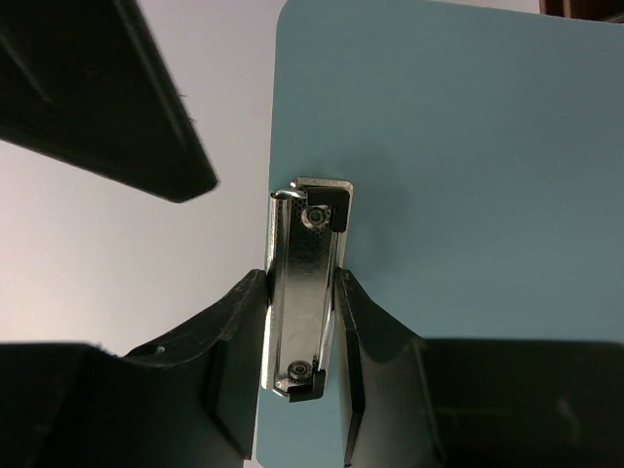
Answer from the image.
Given 280 mm, is the spot at pixel (502,140) nearer the camera than that? Answer yes or no.
=> Yes
How far is the spot at pixel (59,150) from me, looking through this camera?
=> 82 mm
Along the viewing direction, how far away is the spot at pixel (604,33)?
=> 119 mm
In three-dimensional space, how far apart are the spot at pixel (59,150) and the spot at pixel (604,33)?
=> 158 mm
depth from camera for the spot at pixel (338,188)
=> 137 mm
Quick one: depth of the spot at pixel (512,183)?
=> 136 mm
what is distance of the spot at pixel (5,116) to the camera
=> 76 mm
Report the depth value at the spot at pixel (84,29).
=> 75 mm
